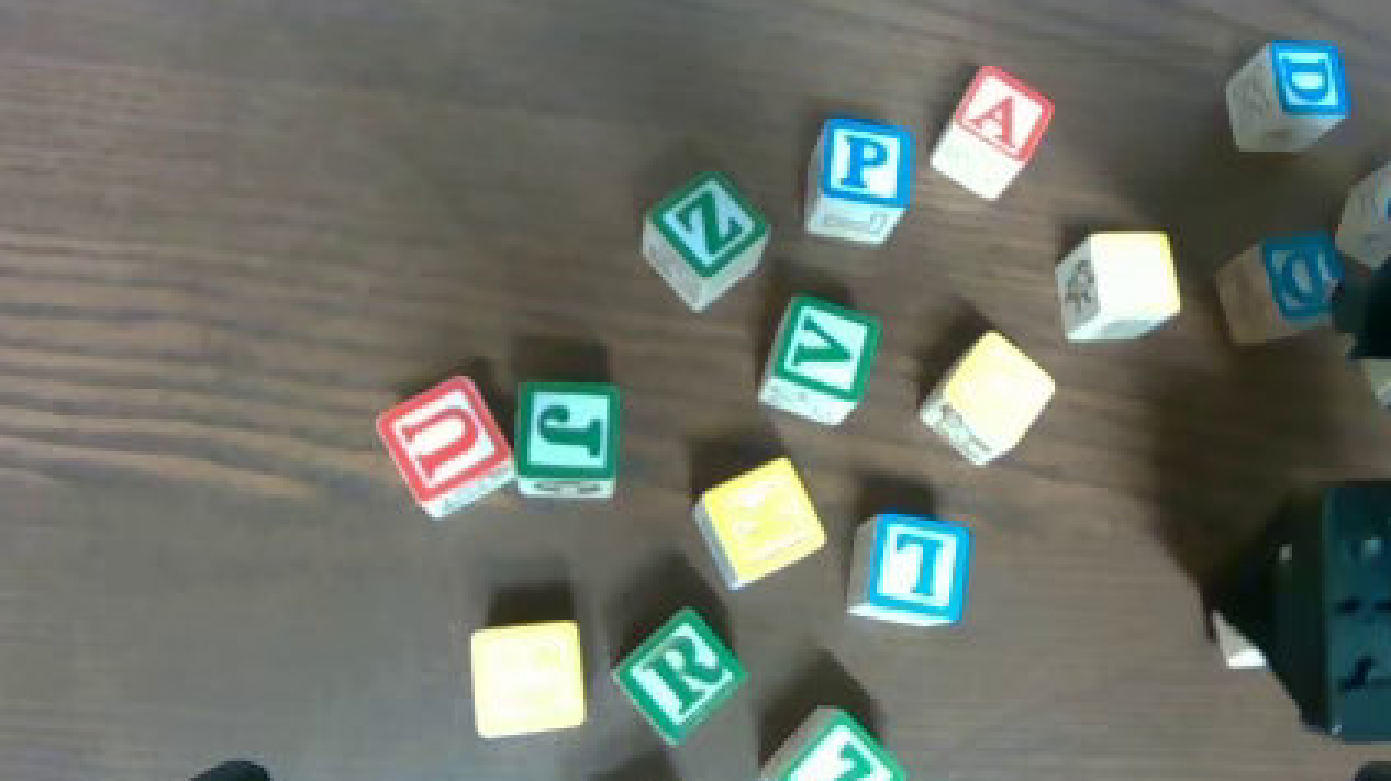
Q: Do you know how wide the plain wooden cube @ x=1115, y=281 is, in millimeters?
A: 40
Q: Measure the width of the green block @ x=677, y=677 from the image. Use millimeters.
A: 30
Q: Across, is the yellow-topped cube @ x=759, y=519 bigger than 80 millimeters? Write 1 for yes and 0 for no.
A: 0
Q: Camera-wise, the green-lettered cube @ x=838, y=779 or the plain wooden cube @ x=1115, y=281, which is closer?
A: green-lettered cube
